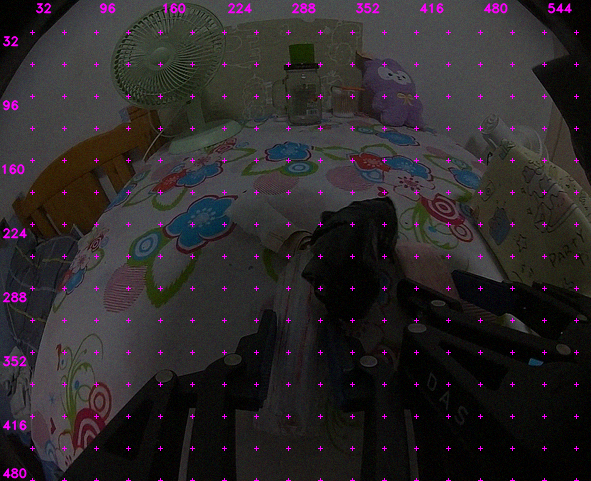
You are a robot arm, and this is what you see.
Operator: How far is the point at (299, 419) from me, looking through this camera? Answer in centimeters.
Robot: About 8.0 centimeters from the camera.
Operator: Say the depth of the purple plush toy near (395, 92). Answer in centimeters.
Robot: I'd say 37.7 centimeters.
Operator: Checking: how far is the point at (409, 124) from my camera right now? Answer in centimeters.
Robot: It's about 41.5 centimeters away.
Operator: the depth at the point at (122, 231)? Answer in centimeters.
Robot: The camera is 22.2 centimeters from the point at (122, 231).
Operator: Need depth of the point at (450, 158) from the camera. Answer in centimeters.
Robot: The point at (450, 158) sits about 30.6 centimeters away.
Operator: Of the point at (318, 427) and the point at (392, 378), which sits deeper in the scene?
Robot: Farther: the point at (318, 427)
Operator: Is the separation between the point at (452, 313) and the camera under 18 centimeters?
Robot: yes
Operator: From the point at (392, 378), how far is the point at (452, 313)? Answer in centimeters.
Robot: That's roughly 3.7 centimeters.
